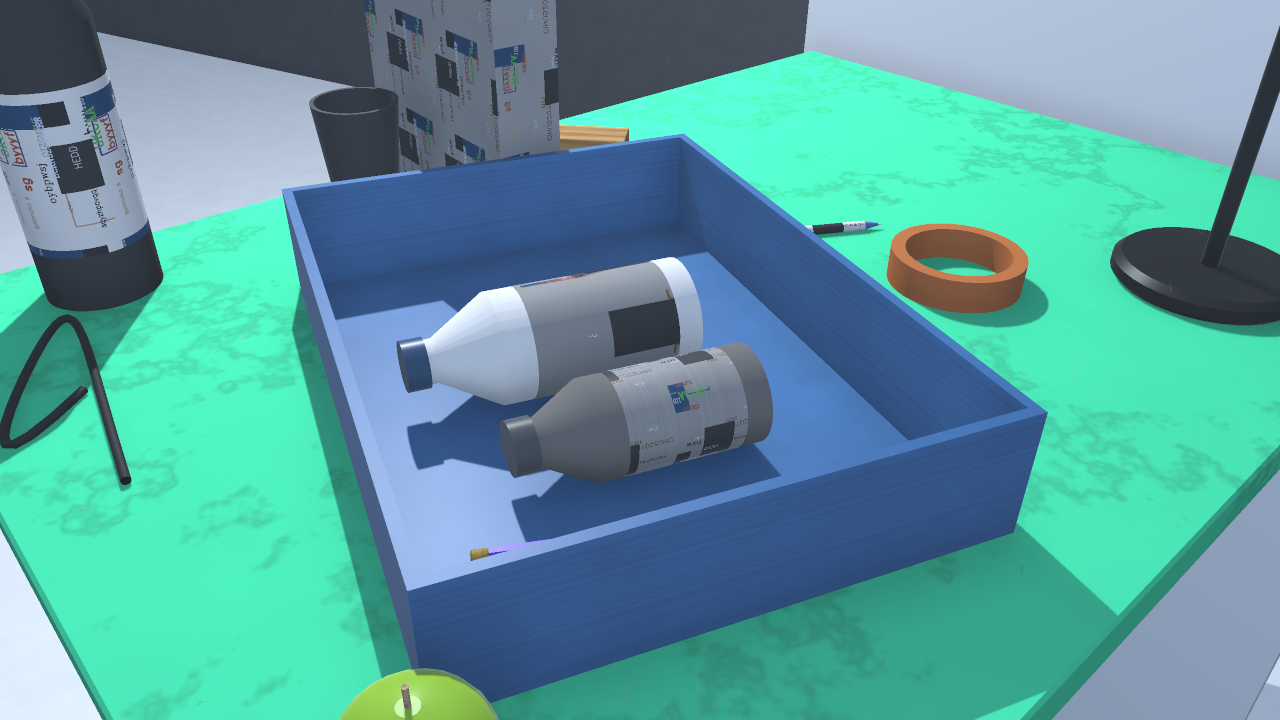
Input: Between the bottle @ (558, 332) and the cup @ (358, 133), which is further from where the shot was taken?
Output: The cup
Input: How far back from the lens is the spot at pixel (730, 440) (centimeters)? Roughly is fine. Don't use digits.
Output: Fifty-three centimetres
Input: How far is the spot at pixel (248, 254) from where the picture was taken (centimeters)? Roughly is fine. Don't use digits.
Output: Seventy-six centimetres
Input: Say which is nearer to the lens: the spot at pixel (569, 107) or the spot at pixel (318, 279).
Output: The spot at pixel (318, 279)
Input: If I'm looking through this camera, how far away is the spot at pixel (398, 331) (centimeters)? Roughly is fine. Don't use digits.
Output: Sixty-six centimetres
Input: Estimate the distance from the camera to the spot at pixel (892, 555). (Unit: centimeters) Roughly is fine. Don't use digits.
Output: Forty-eight centimetres
